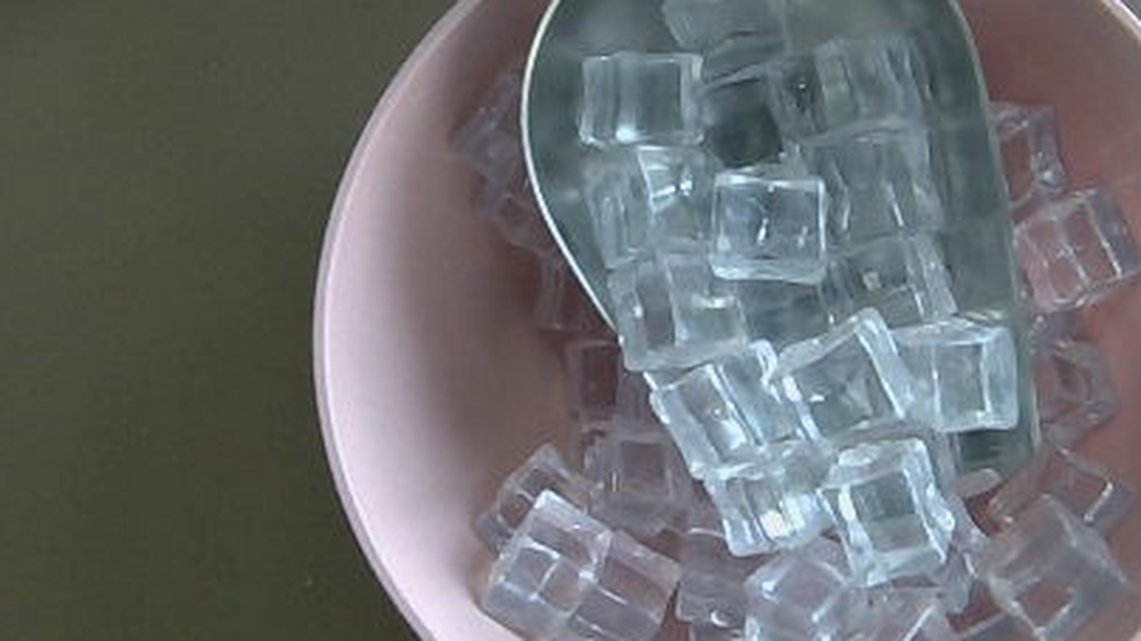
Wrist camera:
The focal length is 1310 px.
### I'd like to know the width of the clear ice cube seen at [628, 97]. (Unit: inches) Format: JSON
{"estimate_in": 1.0}

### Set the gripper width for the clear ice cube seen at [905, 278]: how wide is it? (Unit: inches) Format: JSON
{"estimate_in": 1.0}

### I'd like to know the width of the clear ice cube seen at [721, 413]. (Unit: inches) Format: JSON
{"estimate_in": 1.0}

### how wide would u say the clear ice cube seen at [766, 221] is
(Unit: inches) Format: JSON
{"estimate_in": 1.0}

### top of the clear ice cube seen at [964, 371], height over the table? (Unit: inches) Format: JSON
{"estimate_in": 3.7}

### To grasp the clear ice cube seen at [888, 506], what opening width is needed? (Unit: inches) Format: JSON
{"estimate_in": 0.9}

